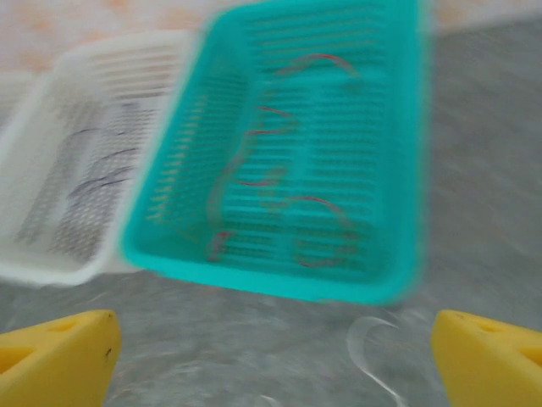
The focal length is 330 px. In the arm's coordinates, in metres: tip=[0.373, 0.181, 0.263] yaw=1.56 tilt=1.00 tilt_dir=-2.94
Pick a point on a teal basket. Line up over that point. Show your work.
Teal basket: pixel (281, 188)
Going straight down, the gripper lands at: (361, 365)
Error right in the image ≈ -0.070 m
Error up in the image ≈ 0.194 m
Image right, in the arm's axes = (cos(yaw), sin(yaw)) = (cos(1.56), sin(1.56)) = (0.011, 1.000)
Image up, in the arm's axes = (-sin(yaw), cos(yaw)) = (-1.000, 0.011)
Move = error right · image right + error up · image up = -0.070 · (0.011, 1.000) + 0.194 · (-1.000, 0.011) = (-0.195, -0.068) m
Goal = tip + move = (0.373, 0.181) + (-0.195, -0.068) = (0.178, 0.113) m
Distance to move = √((-0.195)² + (-0.068)²) = 0.207 m
Lined up before the move (within 0.02 m)? 0.207 ≥ 0.02, so no
